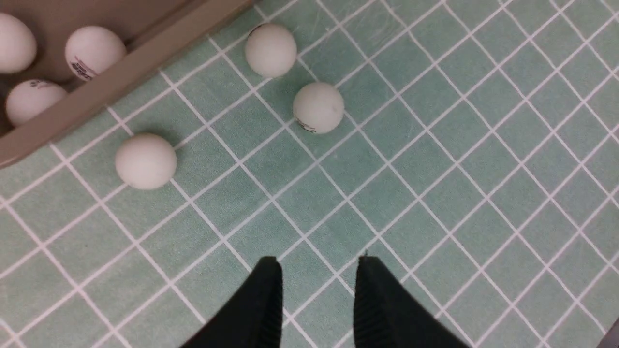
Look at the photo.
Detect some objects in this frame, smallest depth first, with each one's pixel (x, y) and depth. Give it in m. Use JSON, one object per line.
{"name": "white ping pong ball", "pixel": [30, 98], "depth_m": 0.272}
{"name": "white ping pong ball", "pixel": [90, 50], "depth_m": 0.285}
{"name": "white ping pong ball", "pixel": [143, 161], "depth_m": 0.285}
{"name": "white ping pong ball", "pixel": [18, 44], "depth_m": 0.287}
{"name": "white ping pong ball", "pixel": [318, 107], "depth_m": 0.314}
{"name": "white ping pong ball", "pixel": [271, 49], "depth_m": 0.314}
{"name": "brown tray", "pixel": [154, 32], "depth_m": 0.330}

